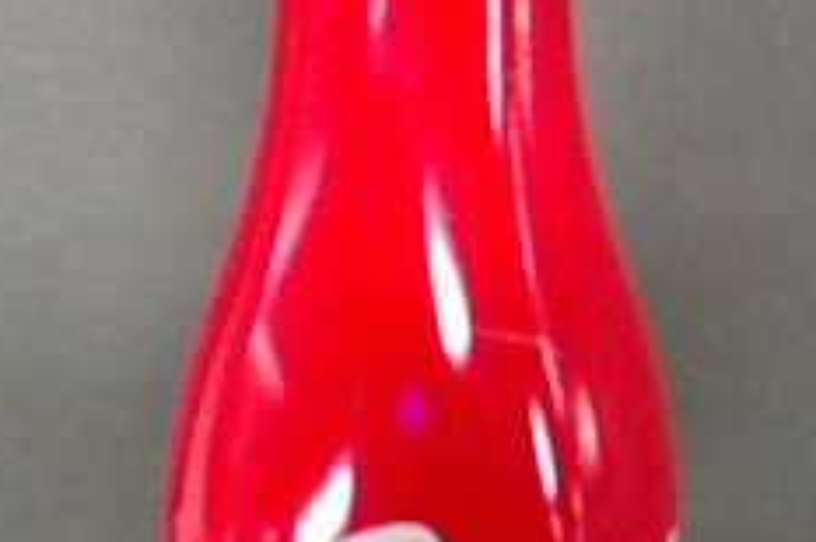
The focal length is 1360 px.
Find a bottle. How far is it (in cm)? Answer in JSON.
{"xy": [422, 463], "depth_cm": 10.8}
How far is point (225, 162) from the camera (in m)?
0.198
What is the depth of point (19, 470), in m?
0.206
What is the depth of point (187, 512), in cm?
11.8
